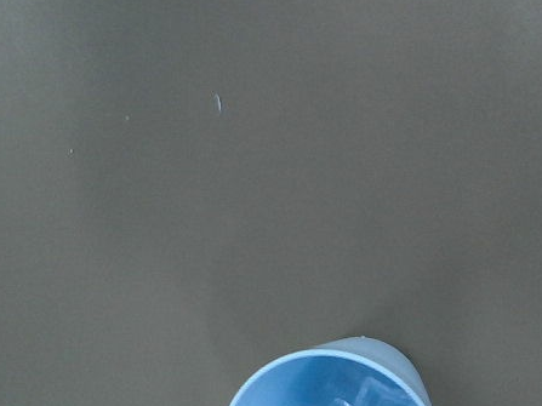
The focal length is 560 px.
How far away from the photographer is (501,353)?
0.240 metres

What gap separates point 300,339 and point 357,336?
0.028 m

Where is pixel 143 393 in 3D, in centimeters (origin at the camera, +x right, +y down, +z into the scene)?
(-6.6, 9.9, 29.1)

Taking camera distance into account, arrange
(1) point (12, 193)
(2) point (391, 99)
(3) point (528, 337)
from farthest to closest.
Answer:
(1) point (12, 193), (2) point (391, 99), (3) point (528, 337)

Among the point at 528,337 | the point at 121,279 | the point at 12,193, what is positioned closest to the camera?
the point at 528,337

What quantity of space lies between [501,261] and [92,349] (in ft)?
0.695

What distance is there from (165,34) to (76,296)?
0.485 feet

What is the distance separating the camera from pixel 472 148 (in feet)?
0.819

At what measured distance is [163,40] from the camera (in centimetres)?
30.1

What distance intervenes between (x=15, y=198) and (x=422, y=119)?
22.6 cm

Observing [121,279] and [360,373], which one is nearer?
[360,373]

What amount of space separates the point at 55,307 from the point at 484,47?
10.08 inches

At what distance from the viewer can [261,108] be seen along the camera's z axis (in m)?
0.282

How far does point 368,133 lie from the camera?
26.5 cm

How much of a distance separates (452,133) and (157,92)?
153mm

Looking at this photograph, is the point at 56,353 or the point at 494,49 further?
the point at 56,353

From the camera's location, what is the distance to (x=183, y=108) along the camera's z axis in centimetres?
29.5

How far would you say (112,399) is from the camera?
297mm

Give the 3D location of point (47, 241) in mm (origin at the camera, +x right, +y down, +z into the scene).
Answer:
(-122, 21, 314)

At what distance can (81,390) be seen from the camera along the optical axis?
30.2cm

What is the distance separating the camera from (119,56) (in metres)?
0.308

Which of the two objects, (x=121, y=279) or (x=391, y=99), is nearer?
(x=391, y=99)

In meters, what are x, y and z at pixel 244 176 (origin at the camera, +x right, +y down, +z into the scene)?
(-0.013, -0.013, 0.282)
